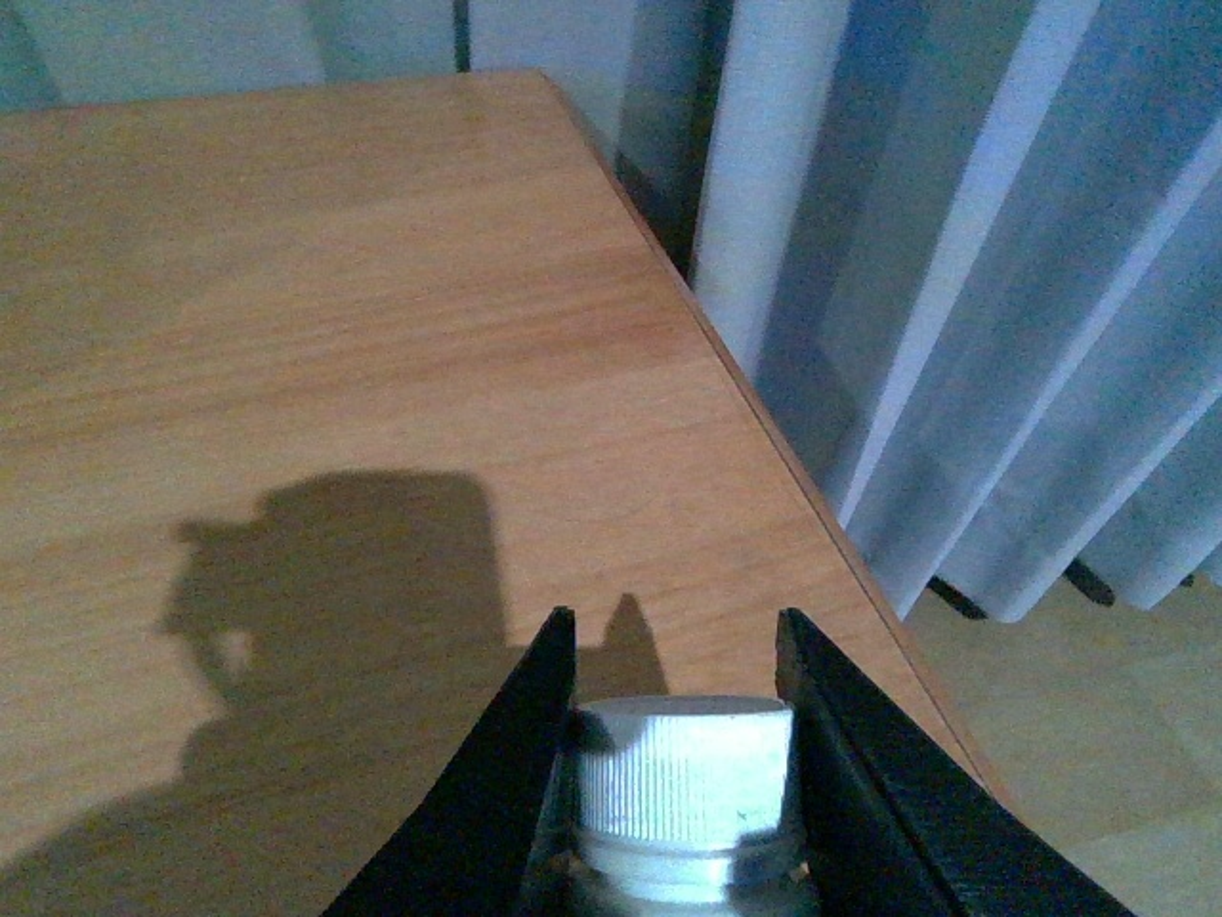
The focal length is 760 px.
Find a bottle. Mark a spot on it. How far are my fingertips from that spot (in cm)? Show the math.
Where the fingertips would meet: pixel (671, 638), depth ≈ 10.0 cm
Bottle: pixel (684, 782), depth ≈ 7.7 cm
Ahead = object depth - fingertip depth = 7.7 - 10.0 = -2.3 cm
Right of the fingertips ≈ 0.0 cm
Down from the fingertips ≈ 1.0 cm
Total distance = √(ahead² + right² + down²) = √((-2.3)² + 0.0² + 1.0²) = 2.5 cm
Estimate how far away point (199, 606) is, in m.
0.160
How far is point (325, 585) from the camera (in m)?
0.166
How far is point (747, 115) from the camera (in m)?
0.291
